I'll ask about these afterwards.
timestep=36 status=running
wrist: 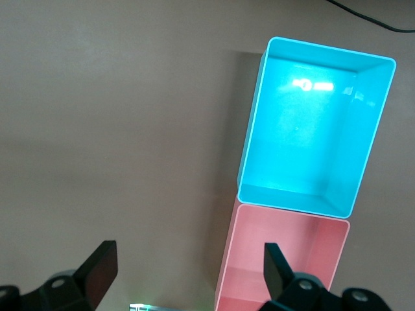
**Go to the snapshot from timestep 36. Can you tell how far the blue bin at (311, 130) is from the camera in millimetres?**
582 mm

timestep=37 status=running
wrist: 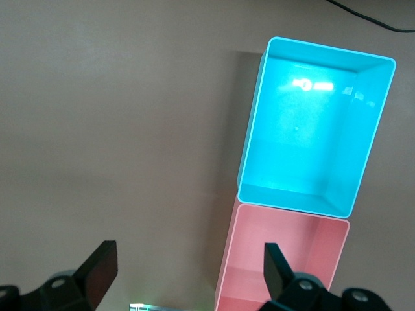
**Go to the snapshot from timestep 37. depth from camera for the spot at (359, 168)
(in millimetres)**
505 mm

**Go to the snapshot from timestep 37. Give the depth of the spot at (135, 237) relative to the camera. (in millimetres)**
634 mm

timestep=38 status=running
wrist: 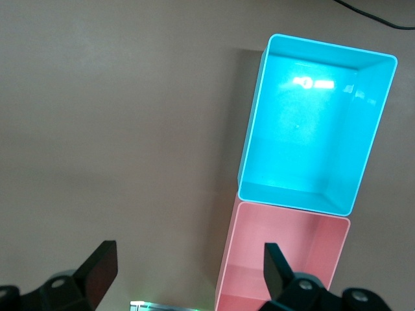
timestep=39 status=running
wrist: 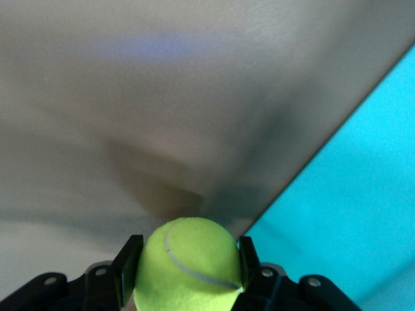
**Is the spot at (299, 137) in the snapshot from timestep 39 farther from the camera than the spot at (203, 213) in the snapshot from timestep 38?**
no

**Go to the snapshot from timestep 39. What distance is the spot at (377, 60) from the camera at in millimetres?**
150 mm

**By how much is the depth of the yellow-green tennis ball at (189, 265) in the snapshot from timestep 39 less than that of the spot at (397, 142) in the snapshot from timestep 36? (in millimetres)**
464 mm

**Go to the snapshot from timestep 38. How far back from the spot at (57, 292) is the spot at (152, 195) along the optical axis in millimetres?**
513 mm

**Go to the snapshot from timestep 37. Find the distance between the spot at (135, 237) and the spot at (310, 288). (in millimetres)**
600 mm

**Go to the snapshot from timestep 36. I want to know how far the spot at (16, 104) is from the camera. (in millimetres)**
566 mm

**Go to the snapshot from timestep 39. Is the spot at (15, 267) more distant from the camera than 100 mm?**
yes

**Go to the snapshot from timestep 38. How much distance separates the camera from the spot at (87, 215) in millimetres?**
623 mm

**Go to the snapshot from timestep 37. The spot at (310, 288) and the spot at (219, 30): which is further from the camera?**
the spot at (219, 30)

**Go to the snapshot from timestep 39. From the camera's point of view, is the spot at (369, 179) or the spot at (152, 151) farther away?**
the spot at (369, 179)

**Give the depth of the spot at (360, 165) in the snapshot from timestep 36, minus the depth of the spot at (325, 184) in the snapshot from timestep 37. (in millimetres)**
-105 mm

